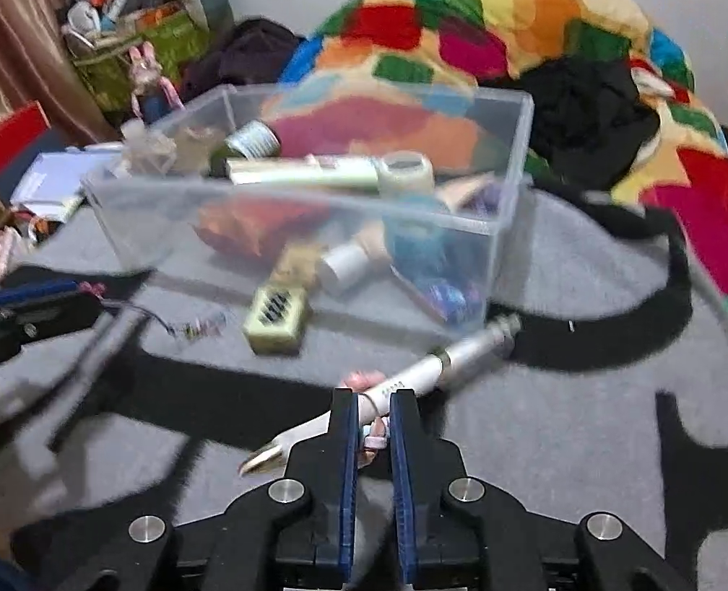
Prompt: distance the point at column 103, row 63 and the white pen at column 434, row 371
I need it in centimeters. Return JSON.
Response: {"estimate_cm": 199.1}

Prompt: Between the point at column 367, row 257 and the point at column 684, row 426, how far is it (centimeters)? Return JSON.
Response: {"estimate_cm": 16.8}

Prompt: Determine whether the white pen at column 434, row 371 or the point at column 474, row 211 is closer to the camera. Return JSON.
Response: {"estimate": "white pen at column 434, row 371"}

Prompt: The point at column 380, row 86 from the point at column 421, row 313, distance (centimeters)? Return JSON.
Response: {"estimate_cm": 17.8}

Prompt: How far apart, point to point, are the point at column 474, row 211 and the point at column 136, row 42 (centimeters)? Return JSON.
Response: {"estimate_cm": 176.2}

Prompt: Along the optical axis, what's the offset from the point at column 421, row 313 to the point at column 136, row 42 (centimeters)? Return JSON.
Response: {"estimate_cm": 117.0}

Prompt: Pick the nearer of the point at column 684, row 426 and the point at column 380, row 86. Return JSON.
Response: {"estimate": "point at column 684, row 426"}

